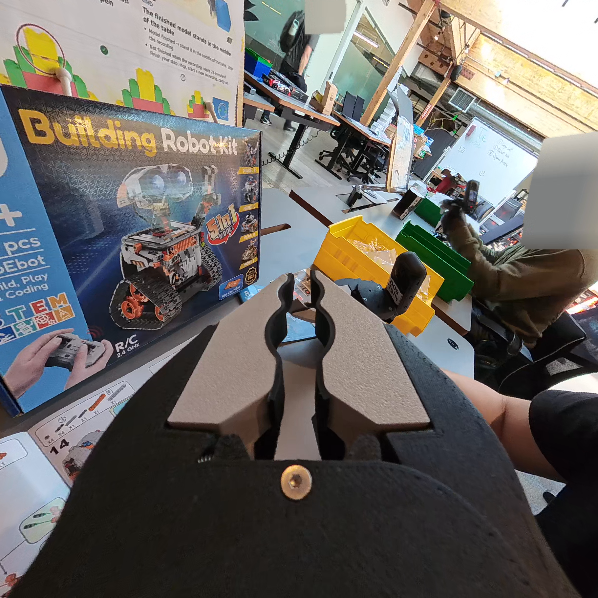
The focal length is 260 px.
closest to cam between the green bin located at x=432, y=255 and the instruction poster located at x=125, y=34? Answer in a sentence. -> Of the green bin located at x=432, y=255 and the instruction poster located at x=125, y=34, the lower depth value goes to the instruction poster.
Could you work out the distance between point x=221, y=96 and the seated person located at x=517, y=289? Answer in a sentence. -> Taking depth into account, point x=221, y=96 and the seated person located at x=517, y=289 are 107.0 centimetres apart.
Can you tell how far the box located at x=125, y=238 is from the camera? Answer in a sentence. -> Judging by eye, the box located at x=125, y=238 is 24.2 centimetres from the camera.
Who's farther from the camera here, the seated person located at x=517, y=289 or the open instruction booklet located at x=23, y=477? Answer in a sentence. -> When the seated person located at x=517, y=289 and the open instruction booklet located at x=23, y=477 are compared by camera distance, the farther is the seated person.
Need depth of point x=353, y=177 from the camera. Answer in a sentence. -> Point x=353, y=177 has a depth from the camera of 456.7 centimetres.
